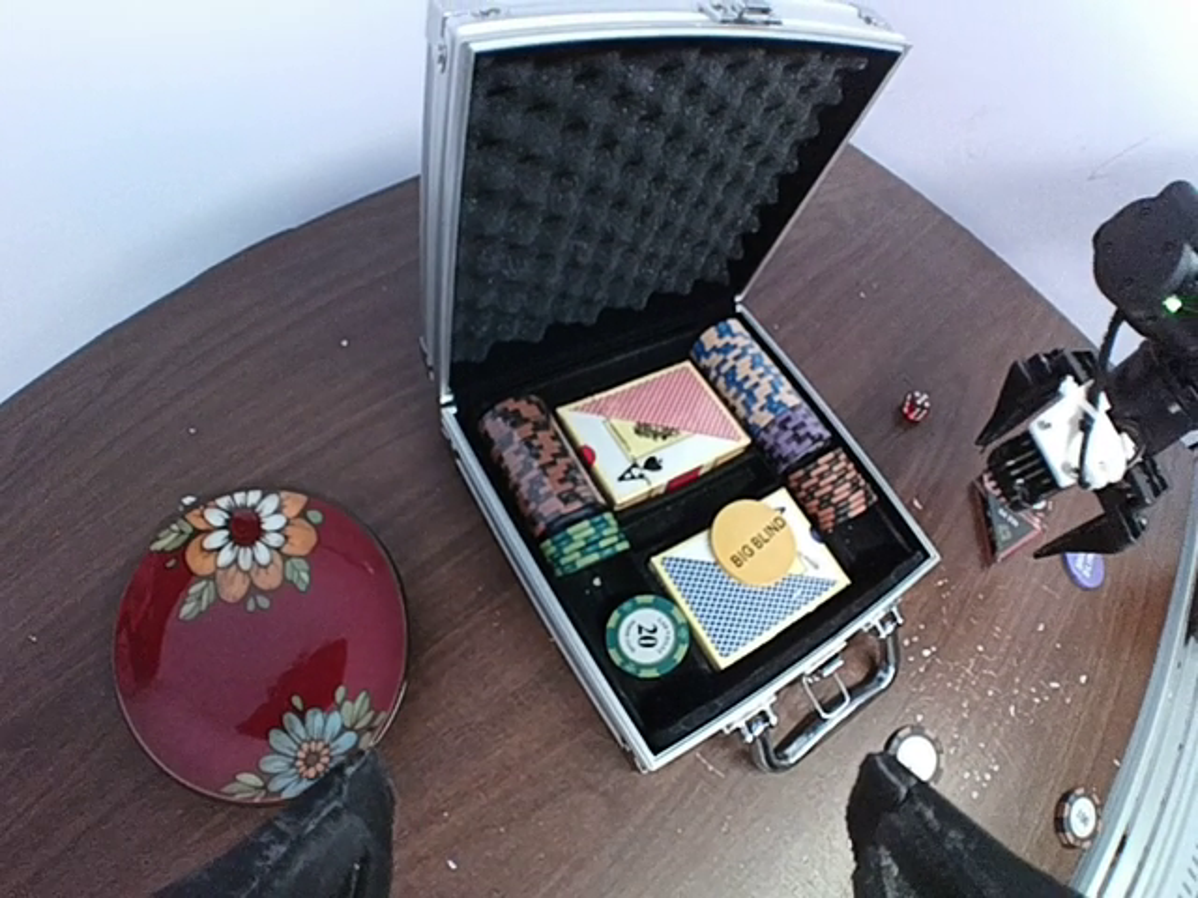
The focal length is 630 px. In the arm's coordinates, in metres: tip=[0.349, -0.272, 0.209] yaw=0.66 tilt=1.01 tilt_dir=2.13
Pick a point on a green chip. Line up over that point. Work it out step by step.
Green chip: pixel (646, 627)
Spot straight below the gripper: (553, 821)
Error right in the image ≈ 0.040 m
Error up in the image ≈ 0.092 m
Image right, in the arm's axes = (cos(yaw), sin(yaw)) = (cos(0.66), sin(0.66)) = (0.790, 0.613)
Image up, in the arm's axes = (-sin(yaw), cos(yaw)) = (-0.613, 0.790)
Move = error right × image right + error up × image up = 0.040 × (0.790, 0.613) + 0.092 × (-0.613, 0.790) = (-0.025, 0.097) m
Target = tip + move = (0.349, -0.272) + (-0.025, 0.097) = (0.324, -0.175) m
Length of the move = √((-0.025)² + 0.097²) = 0.100 m
Lined up before the move (within 0.02 m)? 0.100 ≥ 0.02, so no
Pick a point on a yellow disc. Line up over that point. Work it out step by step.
Yellow disc: pixel (755, 547)
Spot straight below the gripper: (553, 821)
Error right in the image ≈ 0.094 m
Error up in the image ≈ 0.132 m
Image right, in the arm's axes = (cos(yaw), sin(yaw)) = (cos(0.66), sin(0.66)) = (0.790, 0.613)
Image up, in the arm's axes = (-sin(yaw), cos(yaw)) = (-0.613, 0.790)
Move = error right × image right + error up × image up = 0.094 × (0.790, 0.613) + 0.132 × (-0.613, 0.790) = (-0.007, 0.162) m
Target = tip + move = (0.349, -0.272) + (-0.007, 0.162) = (0.342, -0.110) m
Length of the move = √((-0.007)² + 0.162²) = 0.162 m
Lined up before the move (within 0.02 m)? 0.162 ≥ 0.02, so no
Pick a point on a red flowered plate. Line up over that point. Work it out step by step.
Red flowered plate: pixel (259, 659)
Spot straight below the gripper: (553, 821)
Error right in the image ≈ -0.146 m
Error up in the image ≈ 0.059 m
Image right, in the arm's axes = (cos(yaw), sin(yaw)) = (cos(0.66), sin(0.66)) = (0.790, 0.613)
Image up, in the arm's axes = (-sin(yaw), cos(yaw)) = (-0.613, 0.790)
Move = error right × image right + error up × image up = -0.146 × (0.790, 0.613) + 0.059 × (-0.613, 0.790) = (-0.152, -0.043) m
Target = tip + move = (0.349, -0.272) + (-0.152, -0.043) = (0.197, -0.315) m
Length of the move = √((-0.152)² + (-0.043)²) = 0.158 m
Lined up before the move (within 0.02 m)? 0.158 ≥ 0.02, so no
